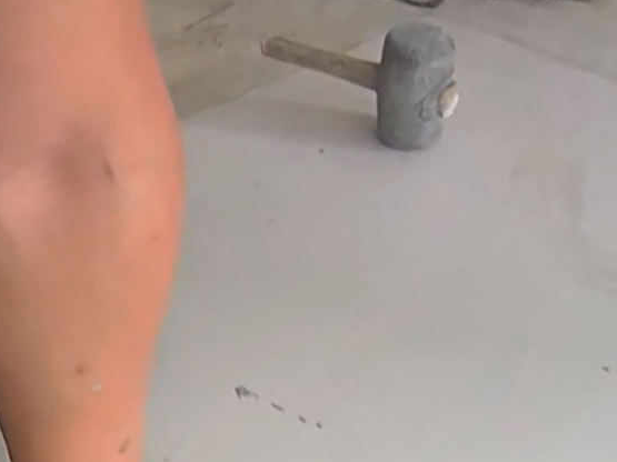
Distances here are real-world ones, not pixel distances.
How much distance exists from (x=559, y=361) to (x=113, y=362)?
0.383m

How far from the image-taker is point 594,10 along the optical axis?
3.472 ft

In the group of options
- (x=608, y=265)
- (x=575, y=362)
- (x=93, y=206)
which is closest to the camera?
(x=93, y=206)

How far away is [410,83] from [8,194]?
1.678 ft

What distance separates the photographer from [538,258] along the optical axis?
0.639 meters

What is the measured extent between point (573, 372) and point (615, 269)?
4.79 inches

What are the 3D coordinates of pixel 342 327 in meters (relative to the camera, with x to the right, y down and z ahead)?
(0.032, 0.091, 0.668)

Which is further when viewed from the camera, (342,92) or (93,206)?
(342,92)

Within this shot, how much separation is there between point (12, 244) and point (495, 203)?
0.512 metres

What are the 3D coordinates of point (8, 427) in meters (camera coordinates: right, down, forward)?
(-0.141, 0.092, 0.327)

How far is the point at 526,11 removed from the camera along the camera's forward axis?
106.0cm

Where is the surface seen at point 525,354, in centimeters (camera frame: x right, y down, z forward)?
(17.3, 9.9, 57.3)

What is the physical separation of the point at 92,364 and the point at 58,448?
53mm

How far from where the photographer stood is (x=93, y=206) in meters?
0.258

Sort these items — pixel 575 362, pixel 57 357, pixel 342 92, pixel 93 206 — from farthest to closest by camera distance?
1. pixel 342 92
2. pixel 575 362
3. pixel 57 357
4. pixel 93 206

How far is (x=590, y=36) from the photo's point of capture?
1063 mm

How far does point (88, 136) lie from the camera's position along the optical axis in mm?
248

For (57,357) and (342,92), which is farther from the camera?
(342,92)

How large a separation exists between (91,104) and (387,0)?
0.882 m

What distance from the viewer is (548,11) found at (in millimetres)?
1082

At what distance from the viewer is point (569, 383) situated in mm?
537

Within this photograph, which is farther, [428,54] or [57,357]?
[428,54]

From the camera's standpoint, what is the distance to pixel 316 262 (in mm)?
709
